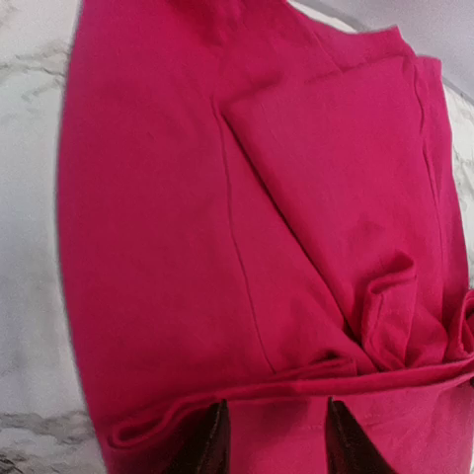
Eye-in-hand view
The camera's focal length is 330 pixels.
What offset, measured in the gripper's frame, separates the fingertips from the red garment at (263,252)? Roughly is fine.
Answer: left 1 centimetre / up 3 centimetres / forward 5 centimetres
